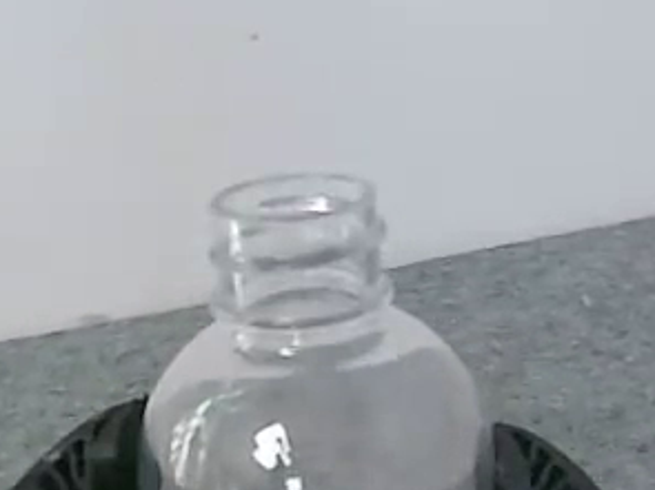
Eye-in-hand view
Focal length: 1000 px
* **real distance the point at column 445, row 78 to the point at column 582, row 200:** 12.2 cm.
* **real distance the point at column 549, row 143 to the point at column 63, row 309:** 28.9 cm.
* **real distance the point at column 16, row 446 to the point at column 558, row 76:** 34.3 cm.
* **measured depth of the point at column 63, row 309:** 54.9 cm.
